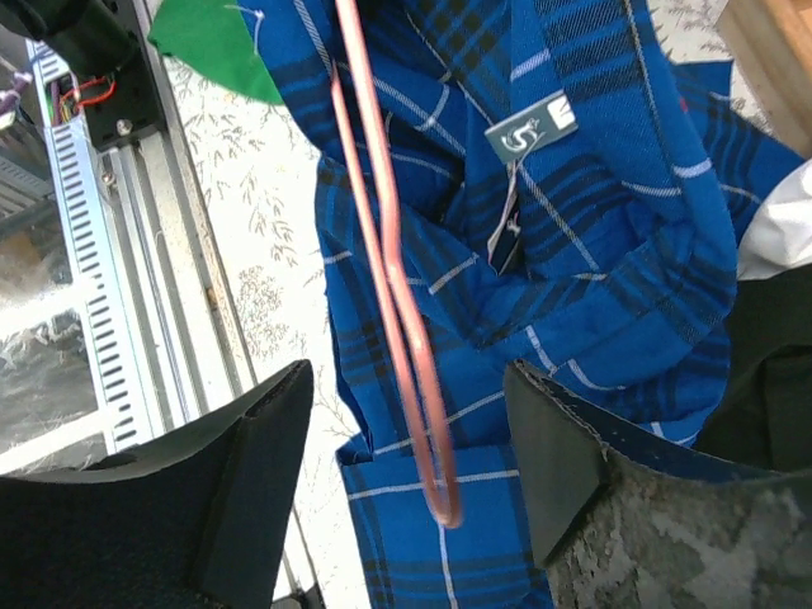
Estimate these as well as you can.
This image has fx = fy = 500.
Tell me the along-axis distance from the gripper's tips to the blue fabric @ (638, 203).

The axial distance from the jaws to the blue fabric @ (638, 203) is 0.084 meters.

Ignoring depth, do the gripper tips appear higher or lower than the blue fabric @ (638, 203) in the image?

In the image, the gripper tips appear lower than the blue fabric @ (638, 203).

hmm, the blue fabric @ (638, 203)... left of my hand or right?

To line up with the blue fabric @ (638, 203), the gripper must shift right.

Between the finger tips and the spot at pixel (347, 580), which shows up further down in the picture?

In the picture, the spot at pixel (347, 580) appears further down.

